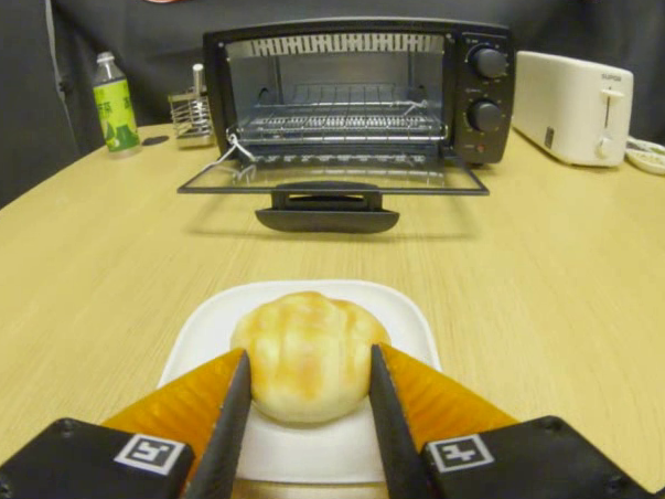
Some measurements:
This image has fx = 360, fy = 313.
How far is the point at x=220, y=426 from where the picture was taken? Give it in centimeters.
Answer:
9.0 centimeters
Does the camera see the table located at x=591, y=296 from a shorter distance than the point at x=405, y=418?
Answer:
no
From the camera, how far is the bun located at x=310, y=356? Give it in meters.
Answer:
0.130 meters
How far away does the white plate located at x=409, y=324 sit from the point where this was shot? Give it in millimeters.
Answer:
188 millimeters
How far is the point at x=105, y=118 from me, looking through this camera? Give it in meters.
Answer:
0.452 meters
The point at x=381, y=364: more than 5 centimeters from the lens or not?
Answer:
yes
